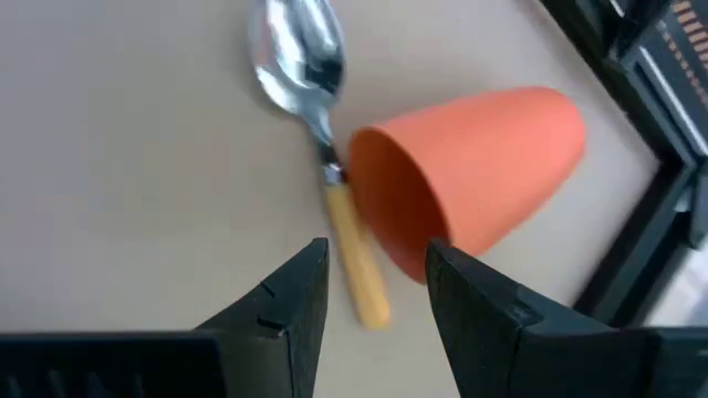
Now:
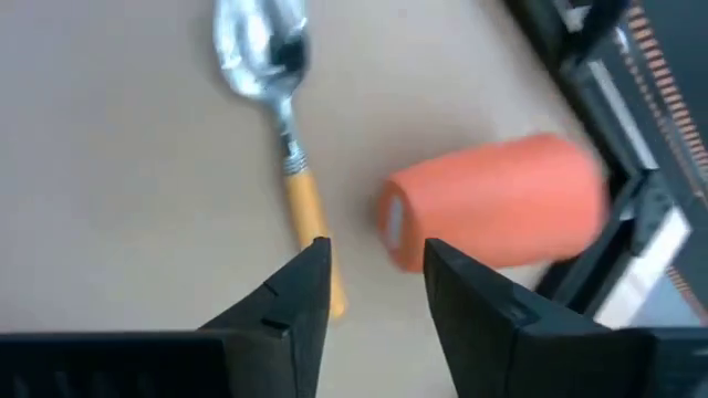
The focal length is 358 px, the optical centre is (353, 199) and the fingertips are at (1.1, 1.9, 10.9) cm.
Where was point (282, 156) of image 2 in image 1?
[321, 170]
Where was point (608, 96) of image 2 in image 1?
[658, 82]
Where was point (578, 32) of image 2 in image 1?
[623, 18]
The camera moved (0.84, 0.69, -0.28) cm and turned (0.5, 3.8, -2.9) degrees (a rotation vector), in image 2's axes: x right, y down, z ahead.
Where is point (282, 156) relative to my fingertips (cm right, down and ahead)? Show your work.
In image 1: (321, 170)
Lens distortion: small
With the camera's turn undone = (321, 170) rotated by (-0.5, -3.8, 2.9) degrees = (298, 171)
Shift in x = 298 − 282 = 16 px
Pixels from centre = 298 − 353 = -55 px
Depth = (focal length × move right − pixels from centre × move ahead) / shift = (358 × 0.84 − (-55) × (-0.28)) / 16 = (300.72 − 15.4) / 16 = 285.32 / 16 = 17.8 cm
Right of the camera = (x − centre x) × depth / focal length = (282 − 353) × 17.8 / 358 = -3.5 cm
Down from the camera = (y − centre y) × depth / focal length = (156 − 199) × 17.8 / 358 = -2.1 cm
From the fingertips = (right, down, depth) − fingertips = (-3.5, -2.1, 17.8) − (1.1, 1.9, 10.9) = (-4.6, -4.0, 6.9) cm
Is that point where the fingertips would close? no
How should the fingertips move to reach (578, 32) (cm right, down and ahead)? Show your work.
In image 1: (623, 18)
Lens distortion: small
With the camera's turn undone = (623, 18) rotated by (-0.5, -3.8, 2.9) degrees = (595, 43)
Shift in x = 595 − 578 = 17 px
Pixels from centre = 595 − 353 = 242 px
Depth = (focal length × move right − pixels from centre × move ahead) / shift = (358 × 0.84 − 242 × (-0.28)) / 17 = (300.72 − (-67.76)) / 17 = 368.48 / 17 = 21.7 cm
Right of the camera ≈ 13.8 cm
Down from the camera ≈ -10.3 cm
From the fingertips = (right, down, depth) − fingertips = (13.8, -10.3, 21.7) − (1.1, 1.9, 10.9) = (12.7, -12.2, 10.8) cm
Is that point where the fingertips would close? no
